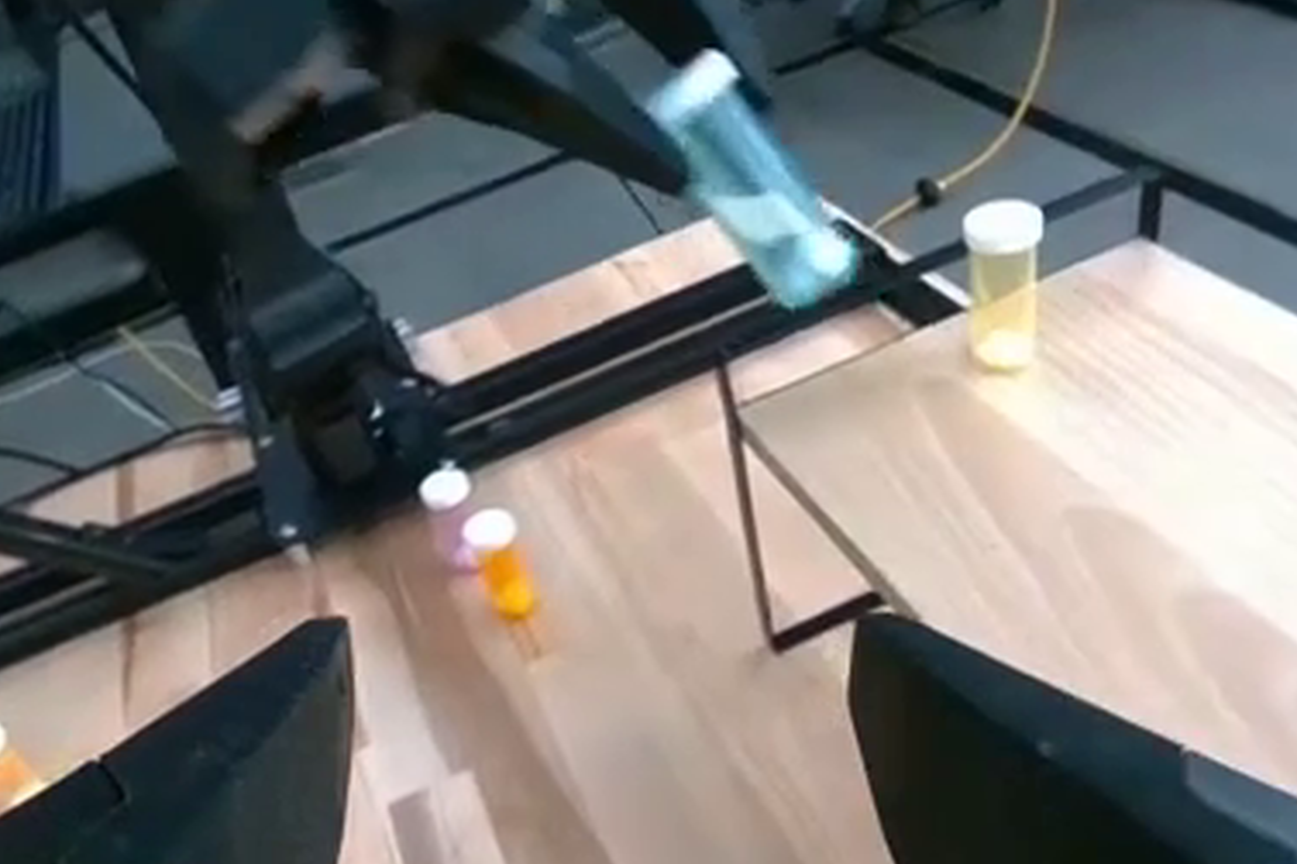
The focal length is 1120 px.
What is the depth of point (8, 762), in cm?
57.8
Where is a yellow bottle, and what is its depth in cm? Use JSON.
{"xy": [999, 228], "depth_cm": 40.4}
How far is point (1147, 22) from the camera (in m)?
2.809
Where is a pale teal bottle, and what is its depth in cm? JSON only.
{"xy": [748, 187], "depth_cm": 22.6}
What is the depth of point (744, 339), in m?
0.748
